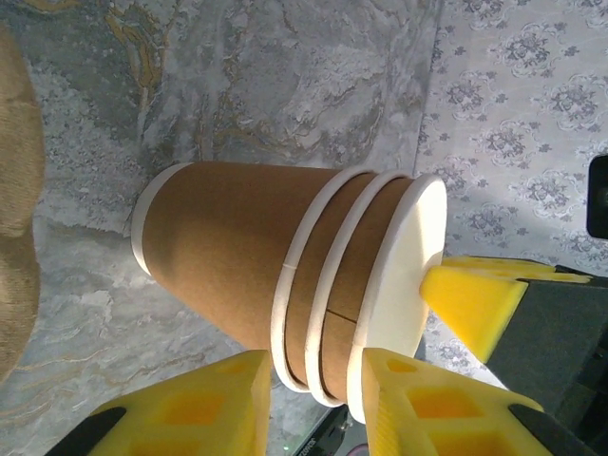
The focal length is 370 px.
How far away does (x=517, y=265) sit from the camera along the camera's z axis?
17.6cm

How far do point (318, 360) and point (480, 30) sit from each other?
53.5 cm

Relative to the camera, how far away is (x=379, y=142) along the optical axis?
1.230 ft

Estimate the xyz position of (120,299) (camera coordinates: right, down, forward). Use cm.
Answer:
(-8.5, 3.2, 16.7)

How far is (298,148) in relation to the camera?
25.8 centimetres

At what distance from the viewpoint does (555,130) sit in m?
0.474

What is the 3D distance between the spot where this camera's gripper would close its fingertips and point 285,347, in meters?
0.027

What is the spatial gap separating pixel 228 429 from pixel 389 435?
0.090 feet

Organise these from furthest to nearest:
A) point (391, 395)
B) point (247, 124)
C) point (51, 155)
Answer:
point (247, 124)
point (51, 155)
point (391, 395)

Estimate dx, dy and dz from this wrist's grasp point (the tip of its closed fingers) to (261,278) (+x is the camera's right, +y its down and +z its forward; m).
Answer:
(-0.016, -0.019, 0.024)

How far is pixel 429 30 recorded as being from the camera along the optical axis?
1.377 feet

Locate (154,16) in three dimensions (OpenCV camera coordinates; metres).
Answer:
(-0.062, -0.085, 0.149)

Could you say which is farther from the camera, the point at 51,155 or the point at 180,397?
the point at 51,155

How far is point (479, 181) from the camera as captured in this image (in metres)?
0.537

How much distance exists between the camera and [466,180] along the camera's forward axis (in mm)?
545

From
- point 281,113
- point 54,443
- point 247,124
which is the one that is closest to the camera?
point 54,443

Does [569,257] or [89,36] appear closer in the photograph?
[89,36]

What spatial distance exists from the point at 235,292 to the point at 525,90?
512 millimetres

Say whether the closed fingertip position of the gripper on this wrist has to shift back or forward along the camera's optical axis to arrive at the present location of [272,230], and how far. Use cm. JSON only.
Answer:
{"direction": "forward", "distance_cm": 2.5}

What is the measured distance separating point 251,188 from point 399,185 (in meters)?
0.051

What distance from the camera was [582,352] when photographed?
13.6 cm

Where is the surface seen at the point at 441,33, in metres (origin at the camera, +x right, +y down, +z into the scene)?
(0.186, -0.273, 0.517)

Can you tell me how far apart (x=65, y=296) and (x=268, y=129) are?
13.8 cm

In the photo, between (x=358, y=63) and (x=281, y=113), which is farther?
(x=358, y=63)

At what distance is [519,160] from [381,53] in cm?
28.8

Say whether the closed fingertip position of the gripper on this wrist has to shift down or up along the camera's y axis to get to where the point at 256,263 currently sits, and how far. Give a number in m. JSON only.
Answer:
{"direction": "up", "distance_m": 0.024}

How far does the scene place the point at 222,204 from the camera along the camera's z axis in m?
0.133
